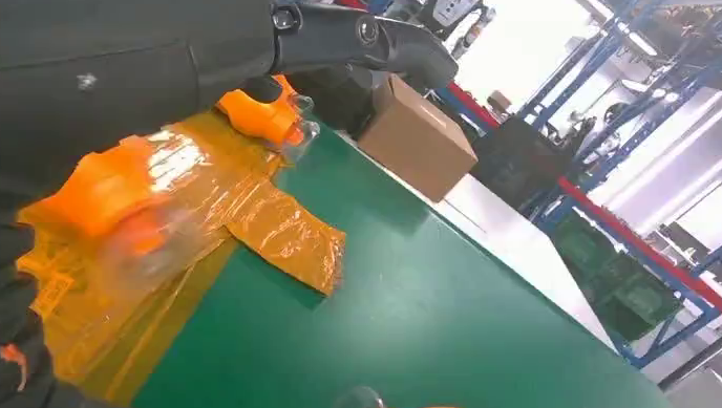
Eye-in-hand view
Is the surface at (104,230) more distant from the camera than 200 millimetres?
yep

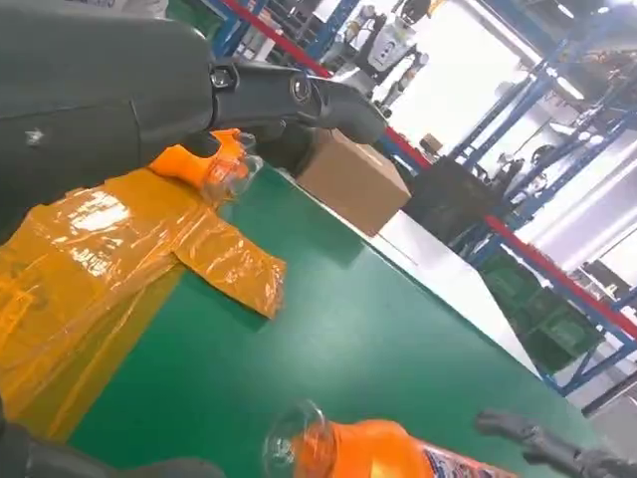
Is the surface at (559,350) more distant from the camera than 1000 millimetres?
yep

